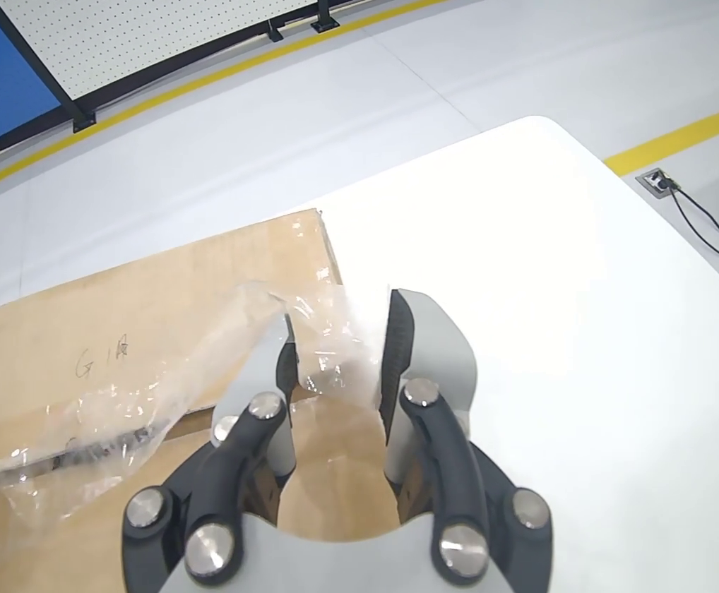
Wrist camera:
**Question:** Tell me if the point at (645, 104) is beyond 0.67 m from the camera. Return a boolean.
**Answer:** True

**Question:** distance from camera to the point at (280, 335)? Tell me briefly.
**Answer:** Its depth is about 0.1 m.

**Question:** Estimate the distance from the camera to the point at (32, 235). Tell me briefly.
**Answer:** The point at (32, 235) sits about 1.4 m away.

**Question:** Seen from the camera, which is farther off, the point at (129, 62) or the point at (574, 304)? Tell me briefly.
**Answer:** That's the point at (129, 62).

